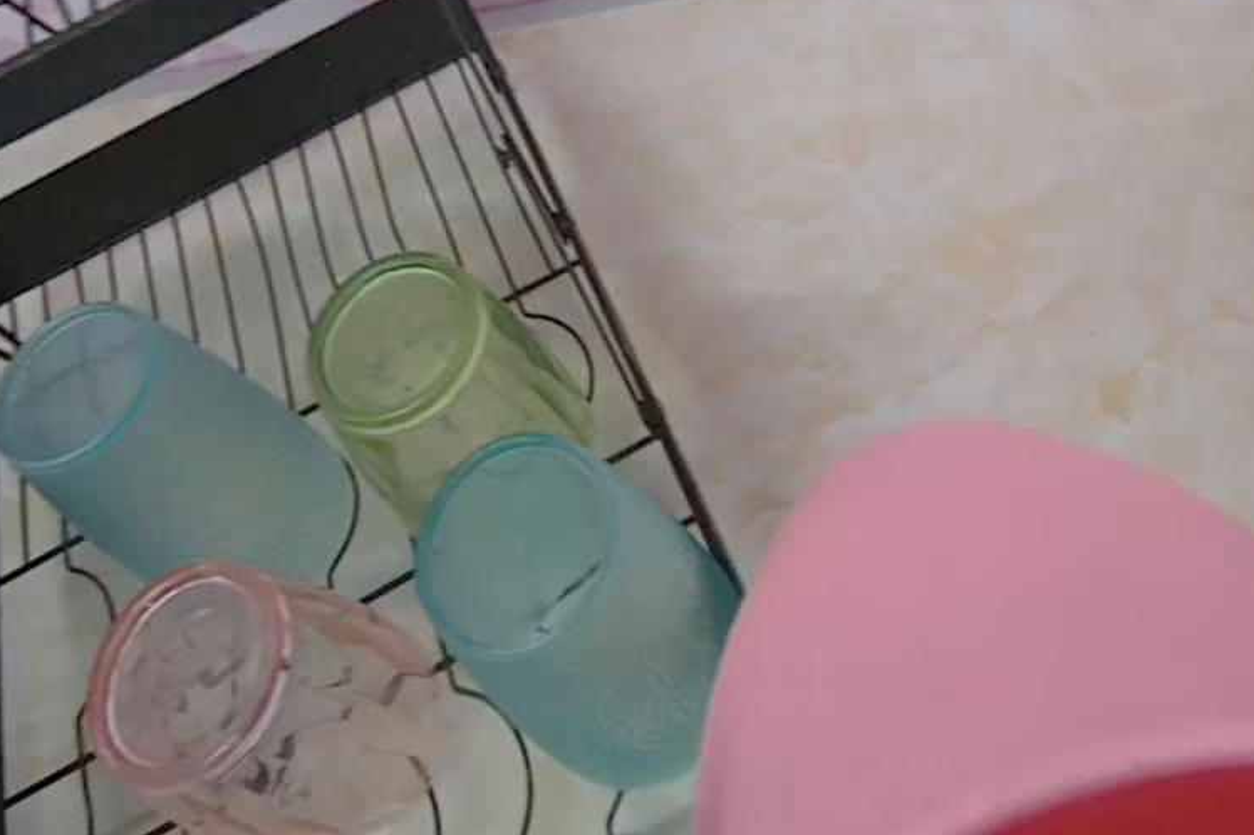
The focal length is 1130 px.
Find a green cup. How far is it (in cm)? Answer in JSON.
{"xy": [436, 374], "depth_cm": 36.1}
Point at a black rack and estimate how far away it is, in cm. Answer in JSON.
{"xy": [212, 235], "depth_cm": 56.7}
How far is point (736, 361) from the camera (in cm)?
47.0
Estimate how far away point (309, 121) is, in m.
0.567
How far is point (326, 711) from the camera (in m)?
0.340
